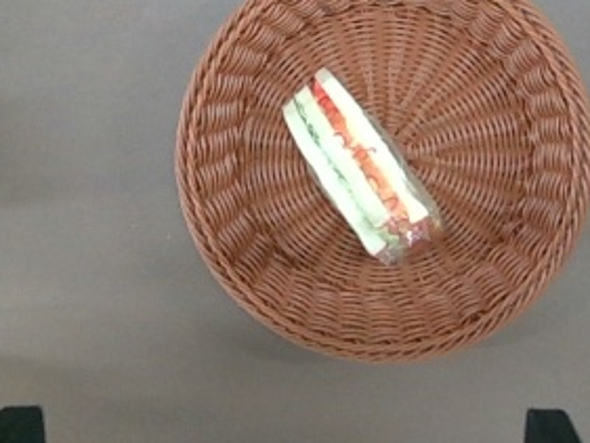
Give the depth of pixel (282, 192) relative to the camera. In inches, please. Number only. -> 24.4
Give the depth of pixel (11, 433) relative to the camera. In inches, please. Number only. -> 5.5
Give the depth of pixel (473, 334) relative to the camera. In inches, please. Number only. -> 23.0
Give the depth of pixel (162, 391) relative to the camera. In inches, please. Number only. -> 26.5
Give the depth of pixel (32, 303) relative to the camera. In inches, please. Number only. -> 26.3
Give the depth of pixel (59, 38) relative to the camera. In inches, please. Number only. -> 24.5
